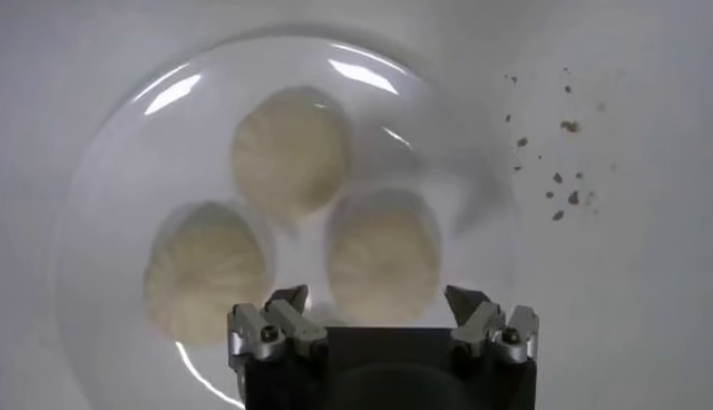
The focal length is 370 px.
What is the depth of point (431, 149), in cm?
26.4
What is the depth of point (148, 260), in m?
0.25
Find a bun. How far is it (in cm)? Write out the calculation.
Position in the image: (381, 252)
Opposite edges: (328, 267), (439, 267)
Span in pixels = 439 - 328 = 111 px
True span ≈ 8.2 cm
Distance from the camera = focal length · true span / span in pixels = 370 · 8.2 / 111 = 27.3 cm
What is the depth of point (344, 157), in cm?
26.4
